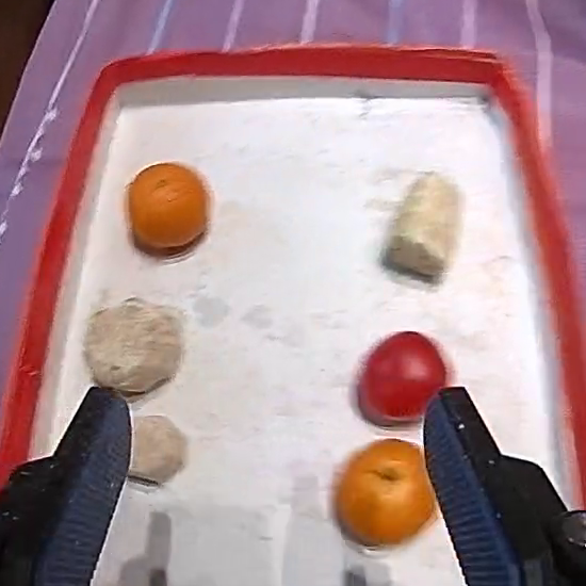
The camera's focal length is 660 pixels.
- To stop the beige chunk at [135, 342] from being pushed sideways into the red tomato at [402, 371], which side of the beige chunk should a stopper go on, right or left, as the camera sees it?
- right
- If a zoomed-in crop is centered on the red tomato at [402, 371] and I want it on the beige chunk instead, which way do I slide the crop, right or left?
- left
